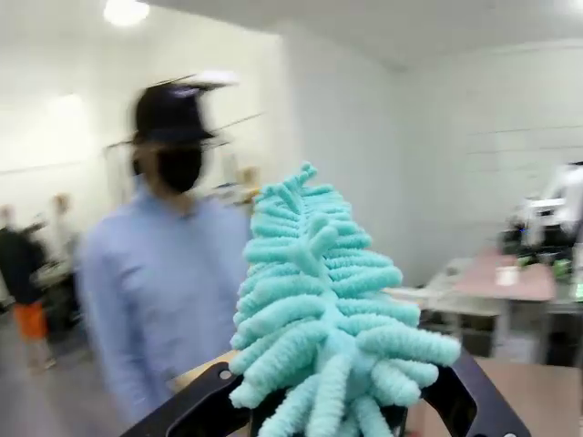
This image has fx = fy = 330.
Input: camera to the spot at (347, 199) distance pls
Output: 241.5 centimetres
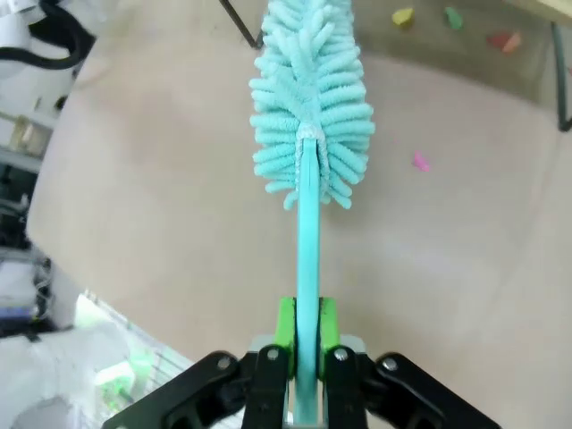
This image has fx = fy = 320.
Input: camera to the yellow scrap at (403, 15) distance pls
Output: 32.3 centimetres
